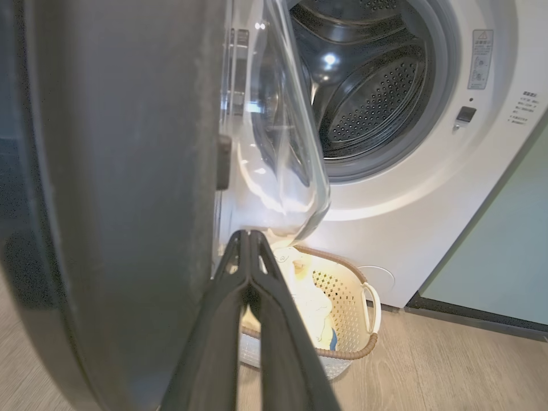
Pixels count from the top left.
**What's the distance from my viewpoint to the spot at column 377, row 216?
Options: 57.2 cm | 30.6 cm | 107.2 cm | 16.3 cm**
57.2 cm

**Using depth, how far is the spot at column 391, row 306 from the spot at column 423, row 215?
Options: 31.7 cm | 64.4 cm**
31.7 cm

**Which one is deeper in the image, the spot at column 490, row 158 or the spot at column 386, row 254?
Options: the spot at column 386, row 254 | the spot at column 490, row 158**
the spot at column 386, row 254

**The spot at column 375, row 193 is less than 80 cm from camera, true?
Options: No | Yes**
Yes

